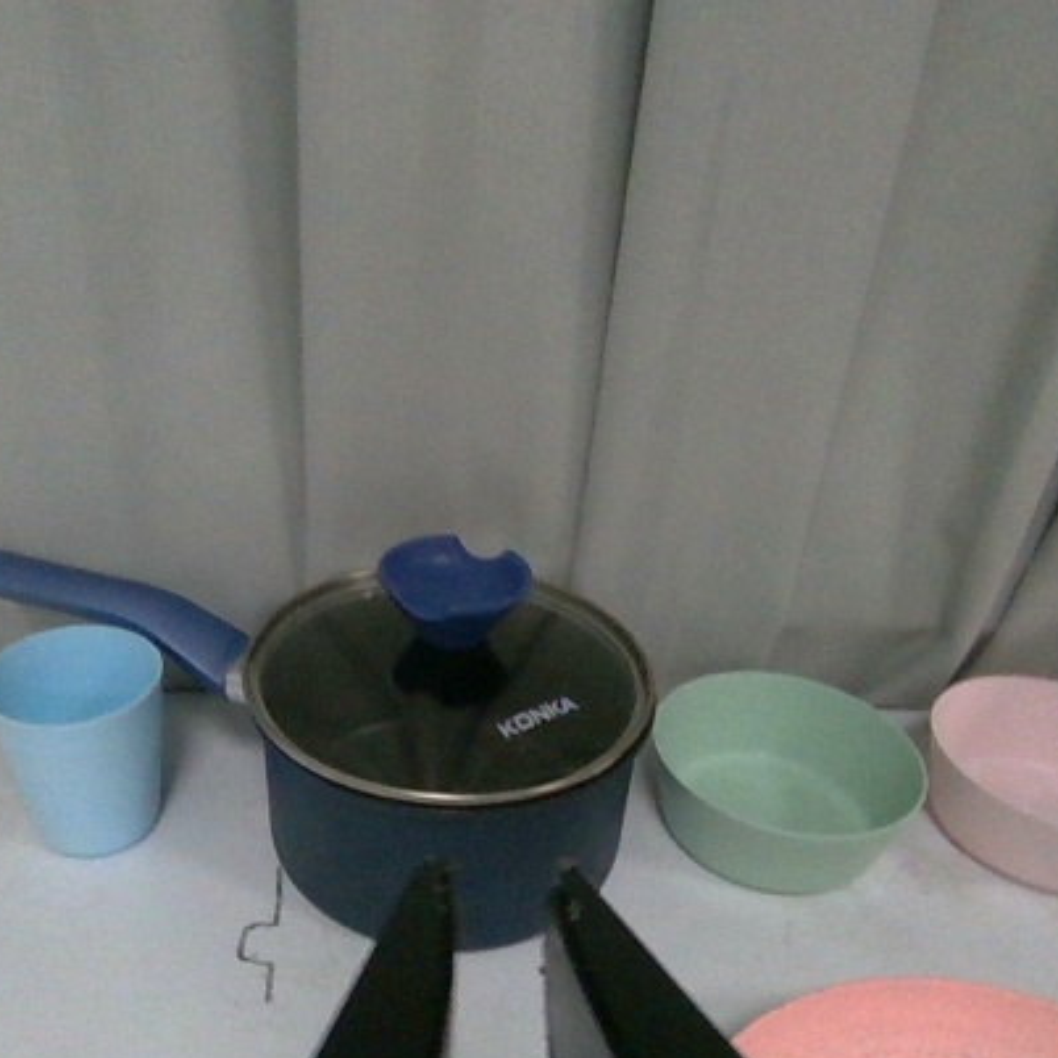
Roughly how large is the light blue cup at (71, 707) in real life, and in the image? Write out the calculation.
Real size ~ 10.2 cm
Opposite edges: (71, 627), (71, 854)
Size in the image = 854 - 627 = 227 px
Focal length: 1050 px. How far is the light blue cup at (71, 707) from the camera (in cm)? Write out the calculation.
Distance from the camera = focal length * real size / size in the image = 1050 * 10.2 / 227 = 47.2 cm
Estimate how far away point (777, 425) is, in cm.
45.2
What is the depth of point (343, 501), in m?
0.48
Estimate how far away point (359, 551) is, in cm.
49.3
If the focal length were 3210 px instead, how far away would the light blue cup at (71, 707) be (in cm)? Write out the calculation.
Distance from the camera = focal length * real size / size in the image = 3210 * 10.2 / 227 = 144.2 cm
